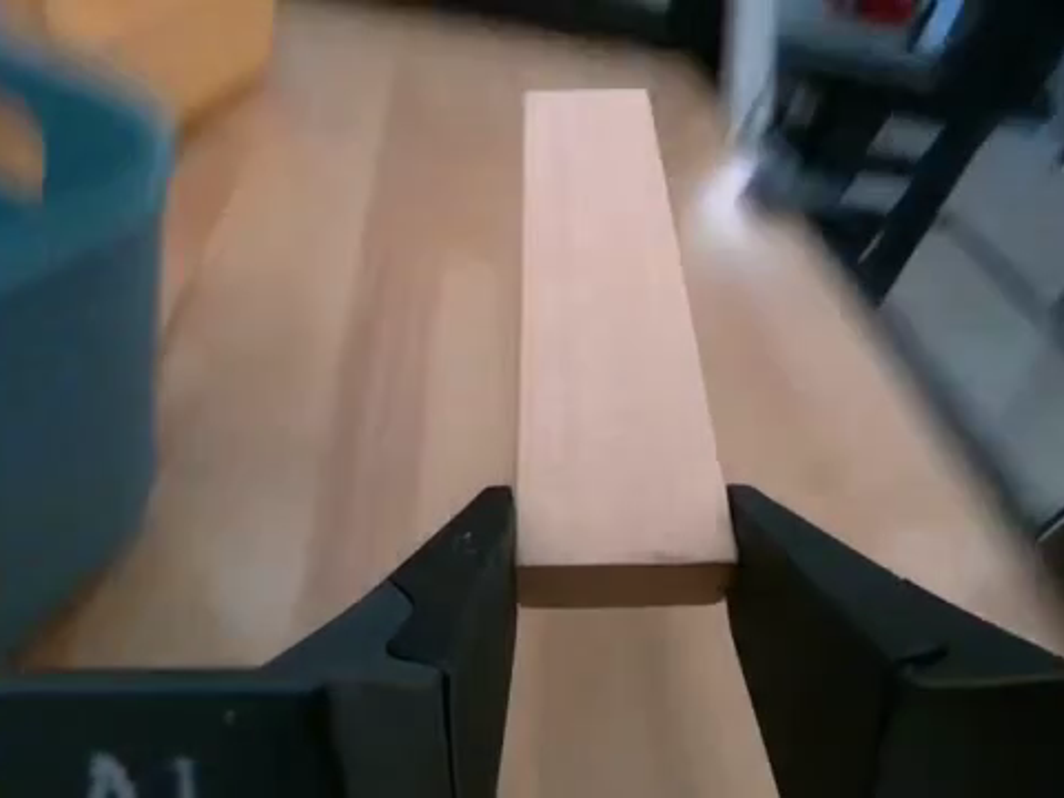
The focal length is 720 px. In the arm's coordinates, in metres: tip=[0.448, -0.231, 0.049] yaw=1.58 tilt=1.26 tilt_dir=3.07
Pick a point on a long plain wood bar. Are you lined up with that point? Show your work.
Long plain wood bar: pixel (606, 333)
Going straight down, the gripper lands at: (611, 531)
Offset right in the picture ≈ -0.003 m
Offset up in the picture ≈ 0.035 m
Picture right, in the arm's axes = (cos(yaw), sin(yaw)) = (cos(1.58), sin(1.58)) = (-0.009, 1.000)
Picture up, in the arm's axes = (-sin(yaw), cos(yaw)) = (-1.000, -0.009)
Move = offset right × picture right + offset up × picture up = -0.003 × (-0.009, 1.000) + 0.035 × (-1.000, -0.009) = (-0.035, -0.003) m
New position = tip + move = (0.448, -0.231) + (-0.035, -0.003) = (0.413, -0.234) m
Length of the move = √((-0.035)² + (-0.003)²) = 0.035 m
Lined up (within 0.02 m)? 0.035 ≥ 0.02, so no
